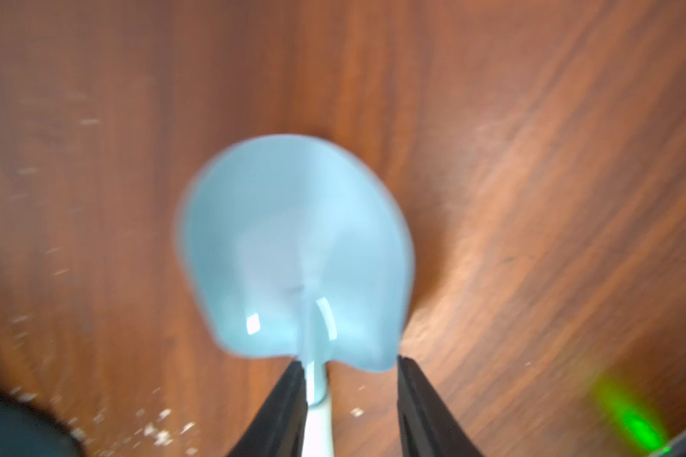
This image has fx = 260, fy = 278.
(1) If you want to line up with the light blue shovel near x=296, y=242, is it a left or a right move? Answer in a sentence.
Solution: Horizontally, the light blue shovel near x=296, y=242 is offset from the gripper to the left.
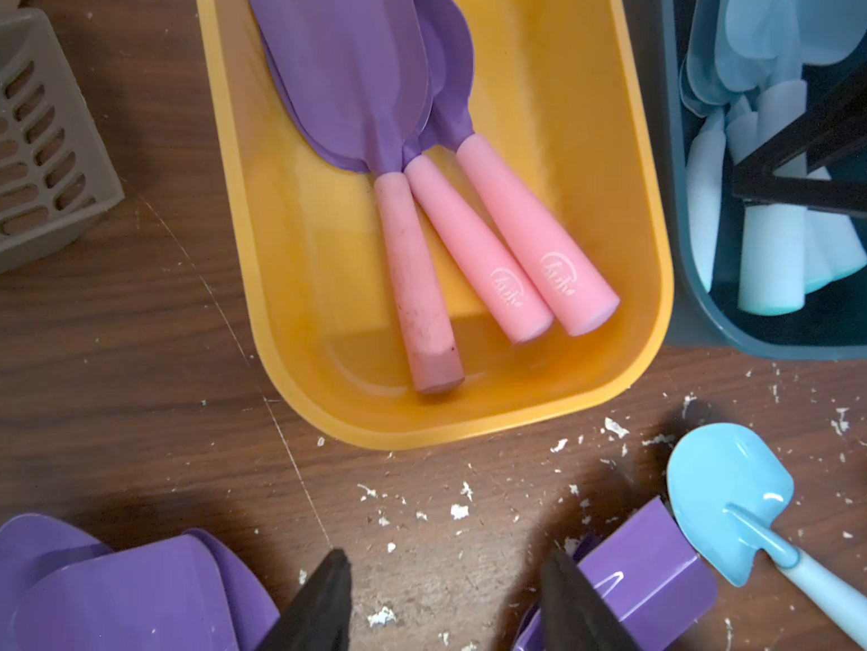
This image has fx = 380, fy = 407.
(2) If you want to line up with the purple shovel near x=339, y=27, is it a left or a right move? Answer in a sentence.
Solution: Horizontally, the purple shovel near x=339, y=27 is offset from the gripper to the left.
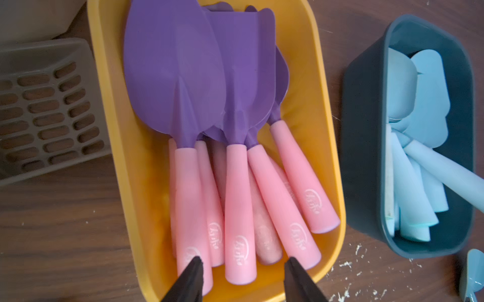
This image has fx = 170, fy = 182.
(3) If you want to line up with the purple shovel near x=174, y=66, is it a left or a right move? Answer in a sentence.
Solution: Horizontally, the purple shovel near x=174, y=66 is offset from the gripper to the left.
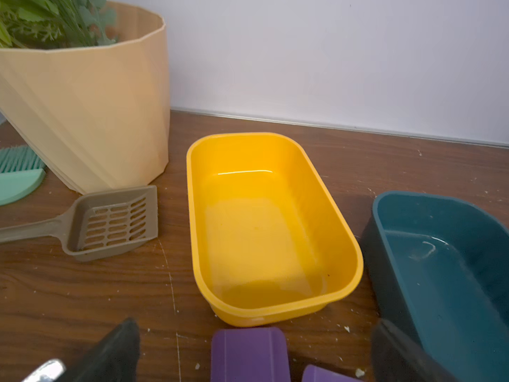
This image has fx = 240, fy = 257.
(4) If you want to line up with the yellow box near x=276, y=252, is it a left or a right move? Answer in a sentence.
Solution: Horizontally, the yellow box near x=276, y=252 is offset from the gripper to the right.
